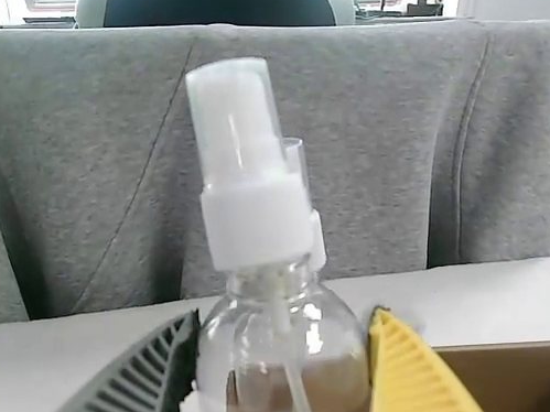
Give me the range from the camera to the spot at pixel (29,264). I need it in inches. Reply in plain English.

Depth: 15.1 inches.

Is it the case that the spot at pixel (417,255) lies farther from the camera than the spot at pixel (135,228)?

Yep

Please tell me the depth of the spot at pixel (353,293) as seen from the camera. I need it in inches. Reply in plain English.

Roughly 16.1 inches from the viewpoint.

